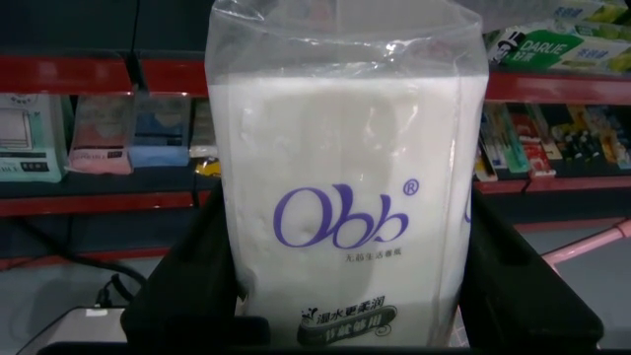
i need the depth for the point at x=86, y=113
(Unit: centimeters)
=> about 68.3 centimeters
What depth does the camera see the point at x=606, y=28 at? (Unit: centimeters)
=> about 42.9 centimeters
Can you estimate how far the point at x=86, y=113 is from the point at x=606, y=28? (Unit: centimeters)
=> about 90.2 centimeters
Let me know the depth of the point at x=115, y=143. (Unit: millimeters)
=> about 671 millimeters
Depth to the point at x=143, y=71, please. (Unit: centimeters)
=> about 33.8 centimeters
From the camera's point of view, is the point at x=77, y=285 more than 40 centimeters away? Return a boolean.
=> true
